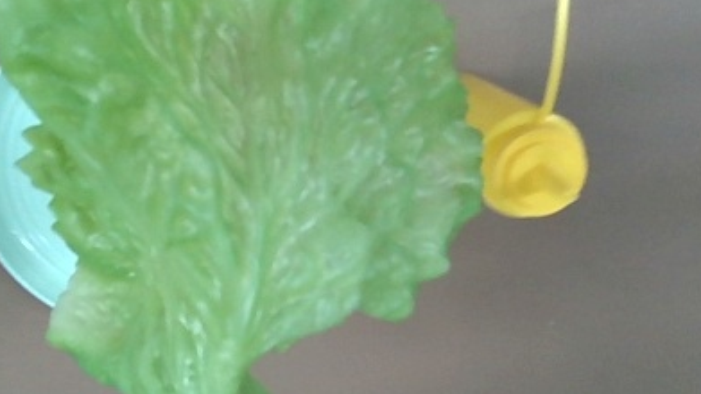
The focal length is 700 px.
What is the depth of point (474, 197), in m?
0.16
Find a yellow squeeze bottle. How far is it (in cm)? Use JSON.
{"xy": [533, 149], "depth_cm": 28.3}
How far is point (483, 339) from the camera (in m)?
0.48
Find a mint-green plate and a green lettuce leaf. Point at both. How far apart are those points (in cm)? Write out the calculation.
Mint-green plate: at (11, 208), depth ~ 42.9 cm
Green lettuce leaf: at (253, 154), depth ~ 14.7 cm
Difference across the image ~ 16.3 cm
Depth difference = 42.9 - 14.7 = 28.2 cm
Total distance = sqrt(difference across the image**2 + depth difference**2) = sqrt(16.3**2 + 28.2**2) = 32.6 cm
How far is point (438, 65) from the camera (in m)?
0.16
